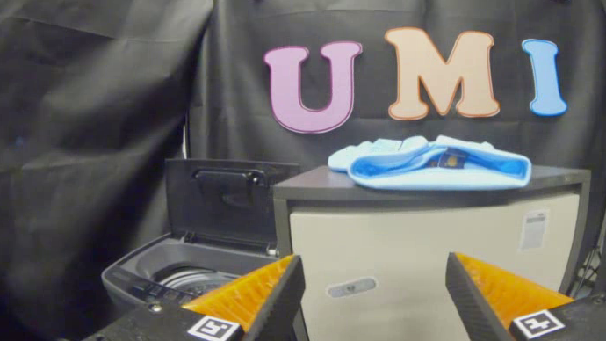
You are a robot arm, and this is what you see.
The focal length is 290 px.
**Based on this photo, what's the distance between the surface at (x=522, y=234) and the cream cabinet seen at (x=427, y=286)? No need to be exact. Tell me briefly.**
Around 14cm.

**Which of the grey top-loading washing machine seen at (x=163, y=273) and the pale blue folded garment seen at (x=441, y=163) is at the greater distance from the camera? Tell me briefly.**
It would be the grey top-loading washing machine.

**Measure the straight-line distance from the pale blue folded garment seen at (x=441, y=163) to the grey top-loading washing machine seen at (x=163, y=273). No need to be exact. Tell me briefly.**
Looks like 66cm.

**Distance of the cream cabinet seen at (x=427, y=286) from the lens? No need to be exact. Tell me briefly.**
Roughly 29cm from the viewpoint.

**Are the camera and the surface at (x=522, y=234) separated by more than 13cm? Return a boolean.**
true

**whether the surface at (x=432, y=295) is farther from the viewer than the surface at (x=527, y=92)
Return a boolean.**
false

**Please estimate how far the surface at (x=590, y=47) lies from the surface at (x=396, y=228). No need to be exact. Tell me briefly.**
Around 113cm, point to point.

**Which is nearer to us in this shot, the surface at (x=197, y=66) or the surface at (x=396, y=228)? Tell me briefly.**
The surface at (x=396, y=228) is closer to the camera.

